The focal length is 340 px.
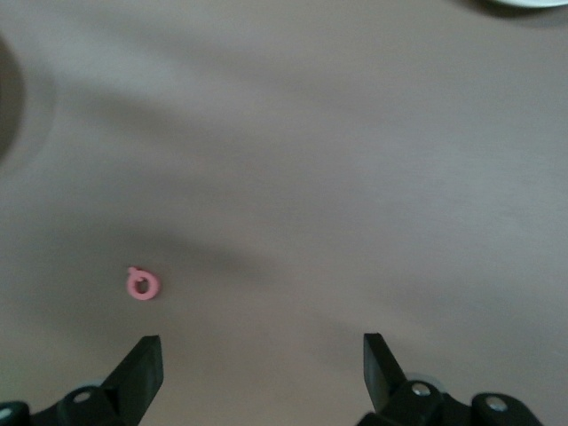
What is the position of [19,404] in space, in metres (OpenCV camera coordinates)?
(-0.078, 0.055, 0.100)

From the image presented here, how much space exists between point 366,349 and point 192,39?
0.333 metres

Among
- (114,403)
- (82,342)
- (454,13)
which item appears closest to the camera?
(114,403)

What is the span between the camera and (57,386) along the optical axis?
0.391 meters

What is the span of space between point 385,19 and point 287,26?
9.5 centimetres

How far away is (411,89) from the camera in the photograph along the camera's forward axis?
33.2cm

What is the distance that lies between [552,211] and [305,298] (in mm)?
257

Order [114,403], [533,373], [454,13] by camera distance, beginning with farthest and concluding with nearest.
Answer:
[533,373], [454,13], [114,403]

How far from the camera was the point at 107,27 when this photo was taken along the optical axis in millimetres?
351

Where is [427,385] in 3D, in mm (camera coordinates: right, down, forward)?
(43, 52, 104)

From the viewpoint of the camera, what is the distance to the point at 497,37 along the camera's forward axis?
32.2 cm

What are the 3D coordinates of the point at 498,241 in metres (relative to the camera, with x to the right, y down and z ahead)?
(0.211, 0.027, 0.338)

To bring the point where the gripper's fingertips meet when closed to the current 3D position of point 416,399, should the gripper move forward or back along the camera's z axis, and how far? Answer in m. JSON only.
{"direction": "back", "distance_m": 0.065}

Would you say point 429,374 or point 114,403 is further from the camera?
point 429,374

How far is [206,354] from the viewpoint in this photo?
14.67 inches

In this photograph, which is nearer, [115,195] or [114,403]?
[114,403]

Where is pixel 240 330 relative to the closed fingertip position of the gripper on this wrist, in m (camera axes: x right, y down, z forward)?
(-0.037, 0.065, 0.203)

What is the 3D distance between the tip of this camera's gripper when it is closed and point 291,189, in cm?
20.5

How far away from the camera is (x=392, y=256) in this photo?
347 mm

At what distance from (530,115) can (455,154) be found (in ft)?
0.254

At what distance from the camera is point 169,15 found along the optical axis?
345 mm

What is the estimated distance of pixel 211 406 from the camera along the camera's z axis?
0.378 meters

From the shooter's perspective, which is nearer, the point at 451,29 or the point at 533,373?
the point at 451,29

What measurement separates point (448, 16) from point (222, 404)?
461 mm

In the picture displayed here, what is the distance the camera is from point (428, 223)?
342 mm

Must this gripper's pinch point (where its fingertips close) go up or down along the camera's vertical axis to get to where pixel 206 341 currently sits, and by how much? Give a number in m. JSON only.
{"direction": "down", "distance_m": 0.078}
